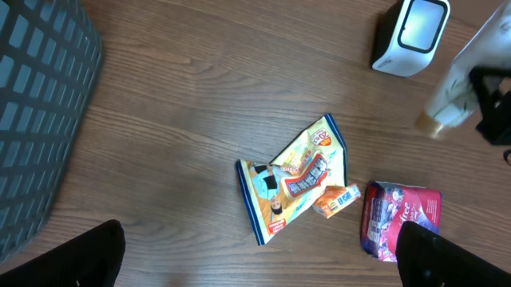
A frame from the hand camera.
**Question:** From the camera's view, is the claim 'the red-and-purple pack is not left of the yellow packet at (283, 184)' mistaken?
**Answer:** no

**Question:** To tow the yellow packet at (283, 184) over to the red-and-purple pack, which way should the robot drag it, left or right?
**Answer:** right

